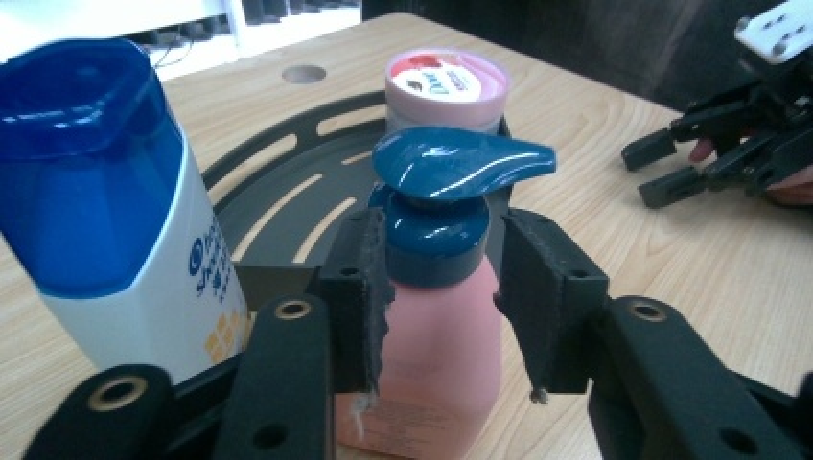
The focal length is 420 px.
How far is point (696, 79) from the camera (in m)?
1.077
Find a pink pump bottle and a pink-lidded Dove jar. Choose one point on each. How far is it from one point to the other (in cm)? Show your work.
Pink pump bottle: pixel (441, 165), depth: about 9.6 cm
Pink-lidded Dove jar: pixel (447, 85), depth: about 30.6 cm
Difference across the image: about 9.5 cm
Depth difference = 30.6 - 9.6 = 21.0 cm
Straight-line distance = sqrt(difference across the image^2 + depth difference^2) = sqrt(9.5^2 + 21.0^2) = 23.0 cm
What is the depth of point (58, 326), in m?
0.229
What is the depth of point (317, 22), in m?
2.210
